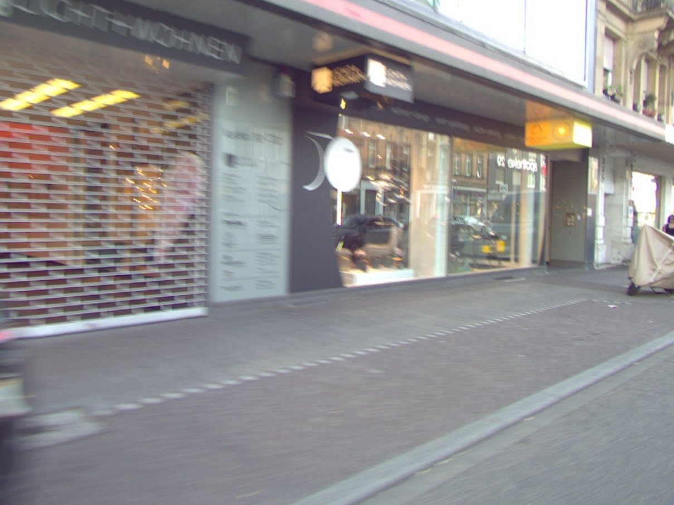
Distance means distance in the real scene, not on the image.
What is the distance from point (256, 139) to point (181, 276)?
216 cm

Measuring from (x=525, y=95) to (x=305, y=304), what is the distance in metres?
5.72

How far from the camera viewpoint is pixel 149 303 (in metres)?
7.53

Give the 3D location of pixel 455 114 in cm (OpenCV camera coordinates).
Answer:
(234, -270, 1158)

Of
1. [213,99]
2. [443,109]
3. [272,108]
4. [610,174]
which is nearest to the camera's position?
[213,99]

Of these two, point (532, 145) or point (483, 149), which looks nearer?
point (532, 145)

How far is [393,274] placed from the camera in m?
11.0

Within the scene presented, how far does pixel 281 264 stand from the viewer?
26.7ft

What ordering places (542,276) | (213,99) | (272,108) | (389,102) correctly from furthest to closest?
(542,276) → (389,102) → (272,108) → (213,99)

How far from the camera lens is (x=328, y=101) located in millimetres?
8474

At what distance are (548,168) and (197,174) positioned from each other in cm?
1362

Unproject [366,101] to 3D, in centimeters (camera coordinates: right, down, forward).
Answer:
(40, -213, 815)

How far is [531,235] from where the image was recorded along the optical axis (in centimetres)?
1855

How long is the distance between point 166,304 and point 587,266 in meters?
13.0

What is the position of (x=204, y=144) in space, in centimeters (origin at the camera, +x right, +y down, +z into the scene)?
(-174, -135, 702)

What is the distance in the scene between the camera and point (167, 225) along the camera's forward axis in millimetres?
7542

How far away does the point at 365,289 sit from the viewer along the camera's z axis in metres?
9.70

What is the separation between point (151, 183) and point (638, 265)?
9.88 metres

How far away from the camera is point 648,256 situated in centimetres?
1190

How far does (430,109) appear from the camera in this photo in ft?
35.5

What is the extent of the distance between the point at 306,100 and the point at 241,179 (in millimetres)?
1725

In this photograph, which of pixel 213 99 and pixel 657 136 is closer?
pixel 213 99

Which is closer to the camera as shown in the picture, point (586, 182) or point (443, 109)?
point (443, 109)
